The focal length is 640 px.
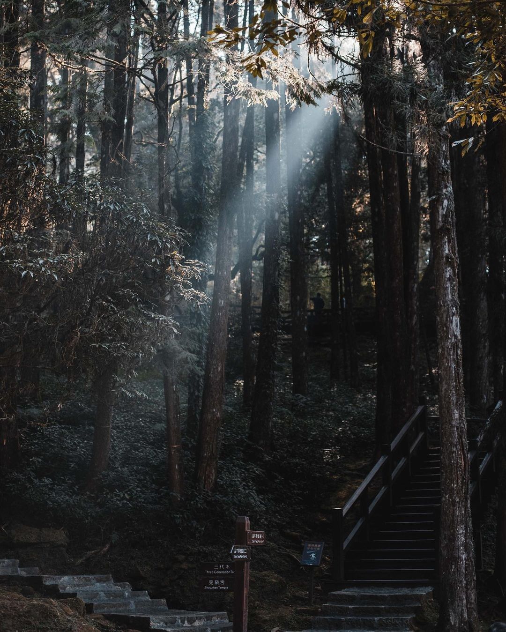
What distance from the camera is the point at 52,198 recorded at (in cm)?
952

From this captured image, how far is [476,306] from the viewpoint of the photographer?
788 inches

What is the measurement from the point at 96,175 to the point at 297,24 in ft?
18.4

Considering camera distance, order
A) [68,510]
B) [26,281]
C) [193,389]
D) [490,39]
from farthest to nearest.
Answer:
[193,389] → [68,510] → [26,281] → [490,39]

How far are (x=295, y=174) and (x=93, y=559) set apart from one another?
47.9ft

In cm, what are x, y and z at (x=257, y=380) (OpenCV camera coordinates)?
(12, 171, 1706)

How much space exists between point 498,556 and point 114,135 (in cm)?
1116

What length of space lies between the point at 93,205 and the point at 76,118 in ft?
15.1

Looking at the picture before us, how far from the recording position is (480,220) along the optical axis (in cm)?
1902

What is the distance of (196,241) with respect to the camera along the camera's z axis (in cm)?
1553

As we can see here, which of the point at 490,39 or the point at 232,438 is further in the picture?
the point at 232,438

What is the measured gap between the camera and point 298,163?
24141 millimetres

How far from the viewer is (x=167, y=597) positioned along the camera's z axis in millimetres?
10102

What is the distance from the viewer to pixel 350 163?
94.6 ft

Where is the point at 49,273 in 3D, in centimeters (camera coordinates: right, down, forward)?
(-268, -55, 845)

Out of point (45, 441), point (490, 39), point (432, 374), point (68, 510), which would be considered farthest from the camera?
point (432, 374)

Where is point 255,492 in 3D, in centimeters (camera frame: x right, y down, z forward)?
(6, 393, 1427)

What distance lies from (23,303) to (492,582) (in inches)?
334

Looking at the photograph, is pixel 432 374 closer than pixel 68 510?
No

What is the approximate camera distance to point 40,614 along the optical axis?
6344mm

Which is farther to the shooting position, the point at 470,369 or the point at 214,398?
the point at 470,369

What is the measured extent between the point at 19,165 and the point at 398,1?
5.54 meters

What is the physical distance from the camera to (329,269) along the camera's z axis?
32875 millimetres
